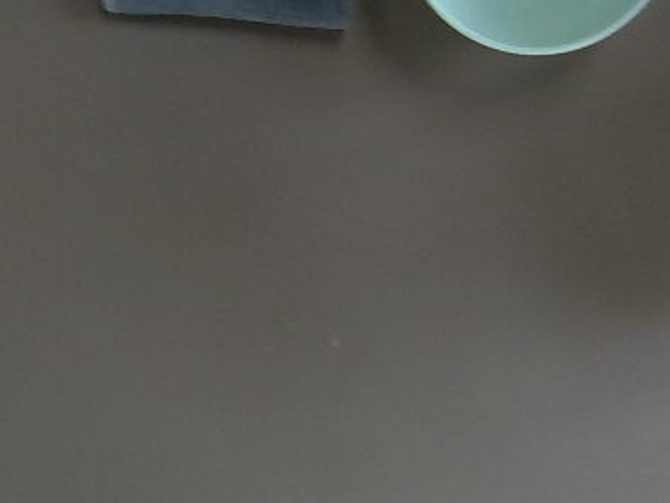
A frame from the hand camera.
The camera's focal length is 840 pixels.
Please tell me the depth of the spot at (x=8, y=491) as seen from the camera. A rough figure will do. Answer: 0.47 meters
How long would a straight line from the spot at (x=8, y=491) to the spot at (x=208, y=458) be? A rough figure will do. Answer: 0.11 meters
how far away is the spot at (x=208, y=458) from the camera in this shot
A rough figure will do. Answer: 0.47 meters
